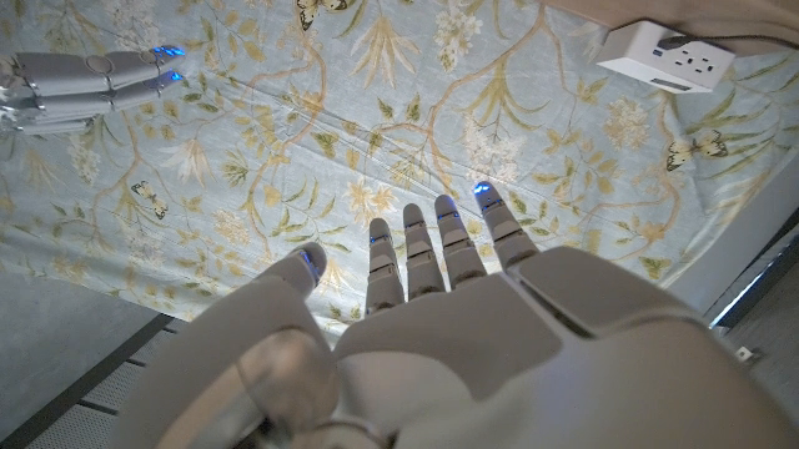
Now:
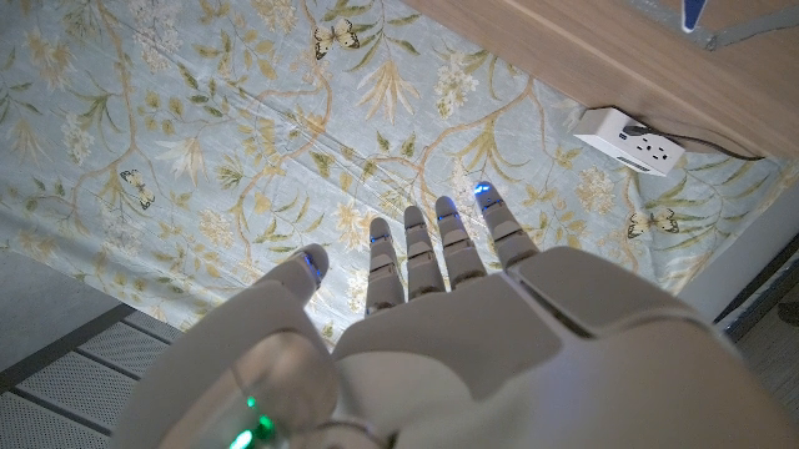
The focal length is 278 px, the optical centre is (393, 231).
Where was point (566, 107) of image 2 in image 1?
[585, 34]
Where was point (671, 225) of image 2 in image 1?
[717, 148]
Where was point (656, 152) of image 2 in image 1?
[698, 65]
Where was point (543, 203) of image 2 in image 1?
[568, 148]
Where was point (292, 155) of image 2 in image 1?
[294, 139]
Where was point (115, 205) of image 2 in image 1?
[132, 219]
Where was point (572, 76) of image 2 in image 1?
out of view
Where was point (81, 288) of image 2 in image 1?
[121, 303]
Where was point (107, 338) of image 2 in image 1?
[155, 346]
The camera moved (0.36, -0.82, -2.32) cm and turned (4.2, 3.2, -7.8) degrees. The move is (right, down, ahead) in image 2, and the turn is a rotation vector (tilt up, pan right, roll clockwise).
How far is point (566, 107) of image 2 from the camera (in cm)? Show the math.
Same point in image 1: (585, 34)
Lens distortion: small, but non-square pixels can throw off triangulation
Depth ≈ 50.1 cm
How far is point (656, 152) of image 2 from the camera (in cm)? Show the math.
Same point in image 1: (698, 65)
Lens distortion: small, but non-square pixels can throw off triangulation
Depth ≈ 44.2 cm
